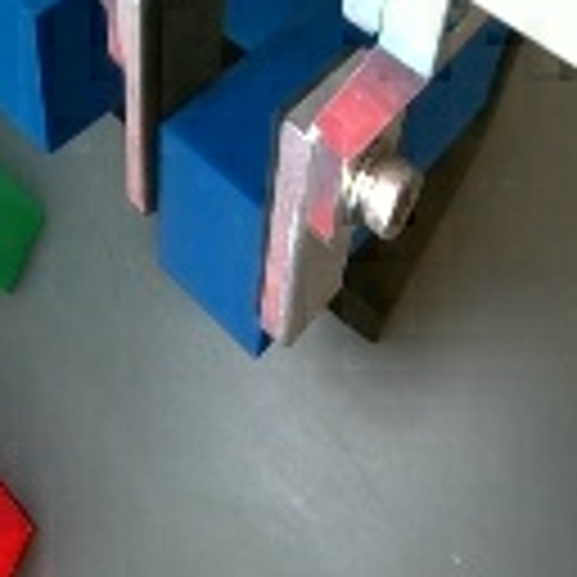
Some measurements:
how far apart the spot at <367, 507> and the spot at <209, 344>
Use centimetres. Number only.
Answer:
7.0
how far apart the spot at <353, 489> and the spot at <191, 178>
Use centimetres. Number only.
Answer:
12.3
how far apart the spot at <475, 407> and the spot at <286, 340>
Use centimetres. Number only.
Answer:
11.4
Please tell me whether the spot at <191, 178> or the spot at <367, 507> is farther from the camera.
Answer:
spot at <367, 507>
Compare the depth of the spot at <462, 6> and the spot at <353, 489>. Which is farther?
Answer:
spot at <353, 489>
